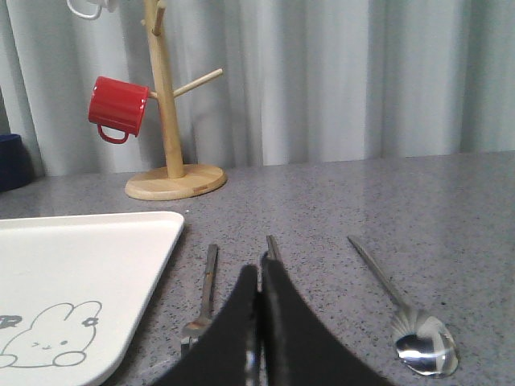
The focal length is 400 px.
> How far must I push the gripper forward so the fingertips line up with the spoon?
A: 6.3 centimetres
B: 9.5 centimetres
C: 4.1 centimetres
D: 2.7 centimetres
B
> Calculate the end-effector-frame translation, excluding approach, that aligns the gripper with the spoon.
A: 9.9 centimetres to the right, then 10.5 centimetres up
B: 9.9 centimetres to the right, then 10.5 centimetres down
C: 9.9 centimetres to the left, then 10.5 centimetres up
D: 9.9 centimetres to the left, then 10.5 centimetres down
B
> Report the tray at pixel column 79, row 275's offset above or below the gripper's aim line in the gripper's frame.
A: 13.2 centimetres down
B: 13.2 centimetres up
A
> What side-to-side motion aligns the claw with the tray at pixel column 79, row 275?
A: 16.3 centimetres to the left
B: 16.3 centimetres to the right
A
